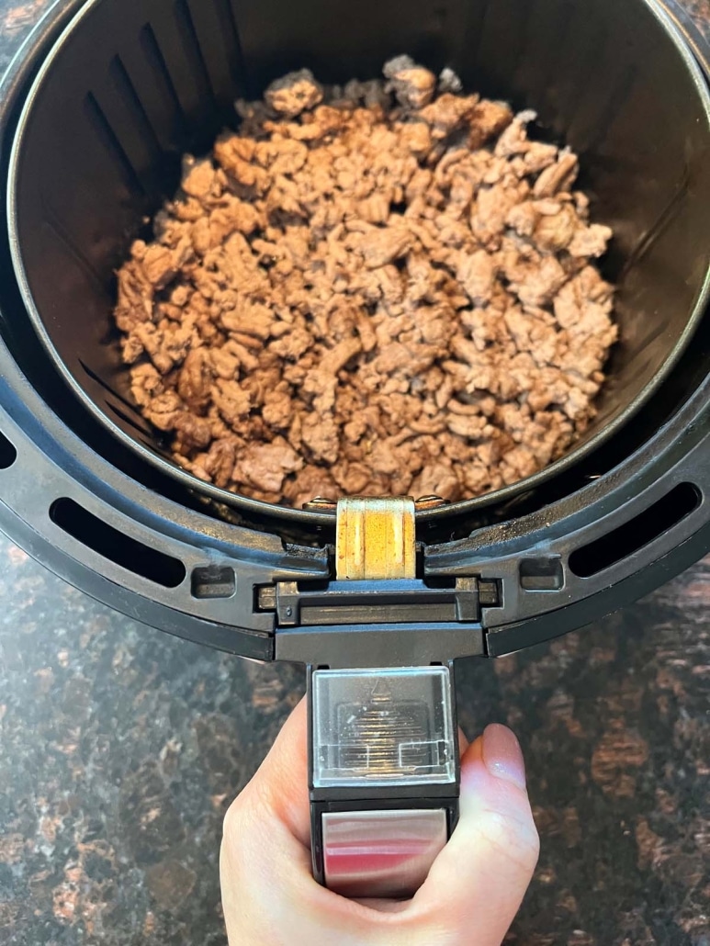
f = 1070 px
Between the ventilation slot at <117, 544> and the spot at <675, 678>, the more distant from the lens is the spot at <675, 678>.
The browned ground meat has a depth from the camera of 397 millimeters.
The range from the camera to the spot at <443, 26> is 398 millimeters.
The depth at the spot at <174, 660> is 378 millimeters.
